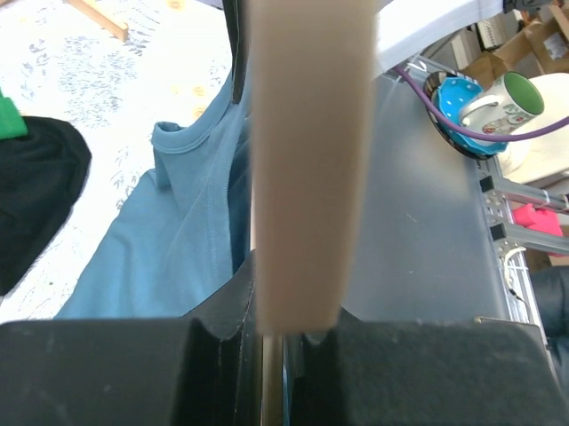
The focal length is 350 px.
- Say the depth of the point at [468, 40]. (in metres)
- 2.558m, roughly.
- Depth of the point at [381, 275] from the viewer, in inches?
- 21.4in, roughly.
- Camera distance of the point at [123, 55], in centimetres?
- 49.9cm, roughly.
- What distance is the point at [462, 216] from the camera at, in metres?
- Roughly 0.674m.
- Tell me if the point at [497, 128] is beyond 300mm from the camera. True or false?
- true
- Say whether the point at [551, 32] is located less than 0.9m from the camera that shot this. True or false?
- false
